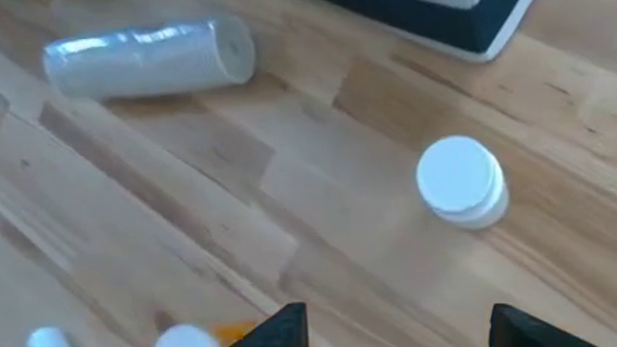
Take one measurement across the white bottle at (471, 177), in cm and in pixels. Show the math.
True size ≈ 3.8 cm
Opposite edges: (424, 202), (499, 164)
Apparent size = sqrt((499 - 424)^2 + (202 - 164)^2) = 84 px
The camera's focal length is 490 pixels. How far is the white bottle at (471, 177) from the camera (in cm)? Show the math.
Distance from the camera = focal length * true size / apparent size = 490 * 3.8 / 84 = 22.2 cm
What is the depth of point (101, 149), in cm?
40.0
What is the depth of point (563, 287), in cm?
27.4
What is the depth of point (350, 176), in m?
0.322
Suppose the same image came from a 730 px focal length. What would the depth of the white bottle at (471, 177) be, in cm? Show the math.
Distance from the camera = focal length * true size / apparent size = 730 * 3.8 / 84 = 33.0 cm
